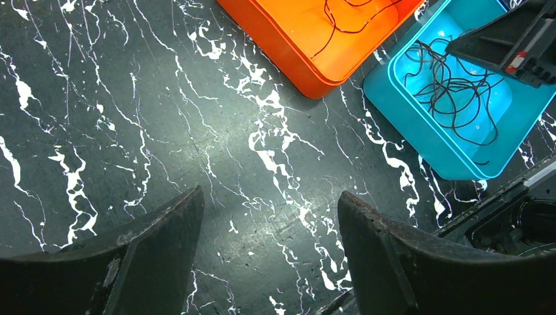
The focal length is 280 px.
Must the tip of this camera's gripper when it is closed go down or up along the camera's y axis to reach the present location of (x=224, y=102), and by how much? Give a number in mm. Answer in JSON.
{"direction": "up", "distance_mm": 82}

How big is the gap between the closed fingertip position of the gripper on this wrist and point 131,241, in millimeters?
80

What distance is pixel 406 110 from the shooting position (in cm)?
32.0

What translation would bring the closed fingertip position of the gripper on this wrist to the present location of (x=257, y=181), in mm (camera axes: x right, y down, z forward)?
(-15, 6, 168)

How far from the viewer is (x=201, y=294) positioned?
0.295m

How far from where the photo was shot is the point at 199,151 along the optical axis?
1.004 ft

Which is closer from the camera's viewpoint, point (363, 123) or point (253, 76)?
point (253, 76)

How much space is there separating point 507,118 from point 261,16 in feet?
1.210

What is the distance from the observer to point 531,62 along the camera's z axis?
253 millimetres

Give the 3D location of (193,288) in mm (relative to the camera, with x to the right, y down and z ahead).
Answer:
(-83, 133, 294)

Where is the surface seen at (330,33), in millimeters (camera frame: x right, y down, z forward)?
(72, -156, 349)

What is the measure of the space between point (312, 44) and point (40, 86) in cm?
29.3

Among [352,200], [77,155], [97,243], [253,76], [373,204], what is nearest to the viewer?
[97,243]

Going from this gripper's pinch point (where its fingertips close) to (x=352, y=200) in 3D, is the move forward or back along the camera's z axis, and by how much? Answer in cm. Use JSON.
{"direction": "back", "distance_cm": 2.5}

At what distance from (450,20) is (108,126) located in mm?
460

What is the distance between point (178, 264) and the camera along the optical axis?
111mm

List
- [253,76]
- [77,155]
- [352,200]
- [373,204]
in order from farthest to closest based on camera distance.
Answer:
[373,204], [253,76], [77,155], [352,200]

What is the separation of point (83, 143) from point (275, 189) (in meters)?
0.203

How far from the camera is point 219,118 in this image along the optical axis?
0.313 m

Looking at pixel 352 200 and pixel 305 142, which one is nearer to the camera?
pixel 352 200

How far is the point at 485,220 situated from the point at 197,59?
1.397ft

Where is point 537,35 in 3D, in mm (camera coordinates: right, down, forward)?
(234, -110, 247)

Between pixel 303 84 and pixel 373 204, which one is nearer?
pixel 303 84

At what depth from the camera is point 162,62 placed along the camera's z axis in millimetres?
304

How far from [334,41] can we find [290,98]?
0.093 m

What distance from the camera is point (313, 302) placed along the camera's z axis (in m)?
0.322

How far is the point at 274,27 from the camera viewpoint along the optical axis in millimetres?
281
